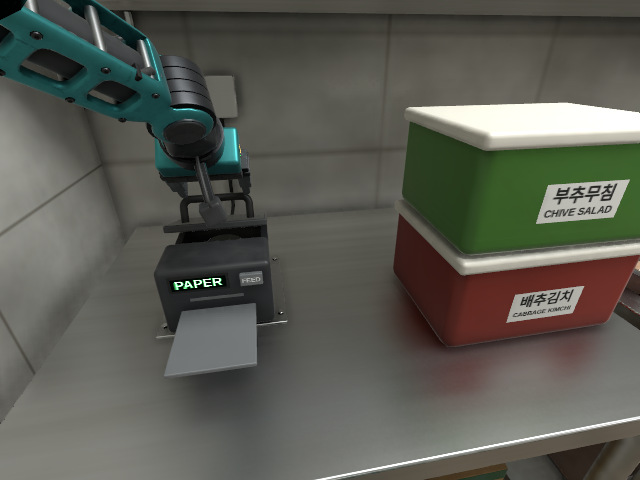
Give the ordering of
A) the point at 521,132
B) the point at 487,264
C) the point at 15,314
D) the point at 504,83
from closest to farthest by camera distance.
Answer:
the point at 521,132 < the point at 487,264 < the point at 15,314 < the point at 504,83

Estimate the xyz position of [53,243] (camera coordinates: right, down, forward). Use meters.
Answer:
(-0.426, 0.006, 0.544)

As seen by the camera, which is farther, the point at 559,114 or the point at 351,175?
the point at 351,175

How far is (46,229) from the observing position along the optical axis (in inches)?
20.84

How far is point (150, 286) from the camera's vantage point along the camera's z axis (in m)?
0.590

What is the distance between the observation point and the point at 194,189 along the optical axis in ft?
2.591

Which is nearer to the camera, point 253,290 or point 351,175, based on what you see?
point 253,290

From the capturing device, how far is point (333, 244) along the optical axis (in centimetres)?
72.0

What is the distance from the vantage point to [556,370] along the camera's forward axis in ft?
1.394

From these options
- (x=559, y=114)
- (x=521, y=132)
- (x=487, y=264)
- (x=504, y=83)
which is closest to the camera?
(x=521, y=132)

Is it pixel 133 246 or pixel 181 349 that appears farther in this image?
pixel 133 246

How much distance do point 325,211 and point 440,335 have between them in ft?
1.598

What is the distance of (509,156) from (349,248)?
0.403 metres

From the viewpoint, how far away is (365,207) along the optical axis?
34.98 inches

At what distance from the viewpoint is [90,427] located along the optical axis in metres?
0.363

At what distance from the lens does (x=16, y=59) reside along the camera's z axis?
197 millimetres

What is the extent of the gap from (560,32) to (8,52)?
39.13 inches

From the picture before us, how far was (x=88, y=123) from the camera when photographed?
69.0 centimetres

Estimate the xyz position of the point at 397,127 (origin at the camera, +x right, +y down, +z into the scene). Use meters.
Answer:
(0.184, -0.267, 0.806)

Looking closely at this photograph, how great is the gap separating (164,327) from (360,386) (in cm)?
28.8

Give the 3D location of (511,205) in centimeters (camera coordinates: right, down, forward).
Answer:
(20.4, -3.7, 36.1)

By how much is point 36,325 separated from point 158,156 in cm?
32.7

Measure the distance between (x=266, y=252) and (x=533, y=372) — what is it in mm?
374
